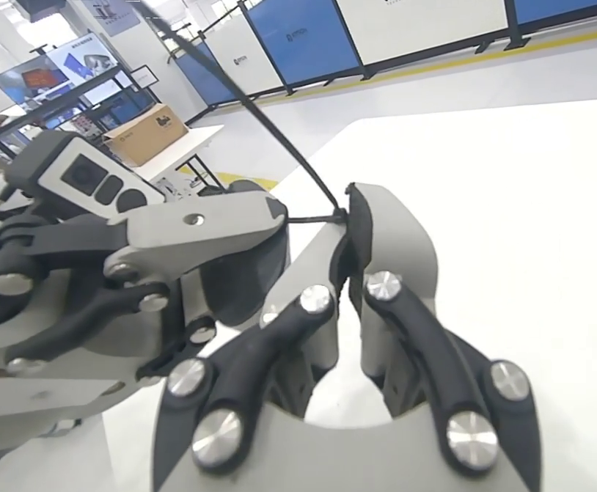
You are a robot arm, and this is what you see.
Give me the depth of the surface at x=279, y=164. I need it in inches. around 85.1 in
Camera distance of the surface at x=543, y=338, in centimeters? around 20.2 cm
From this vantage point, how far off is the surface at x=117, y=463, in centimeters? around 33.7 cm
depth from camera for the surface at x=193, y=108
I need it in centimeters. around 447.3 cm
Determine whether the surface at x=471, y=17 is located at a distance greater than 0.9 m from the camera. yes
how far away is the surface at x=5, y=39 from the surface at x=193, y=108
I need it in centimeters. around 228.7 cm
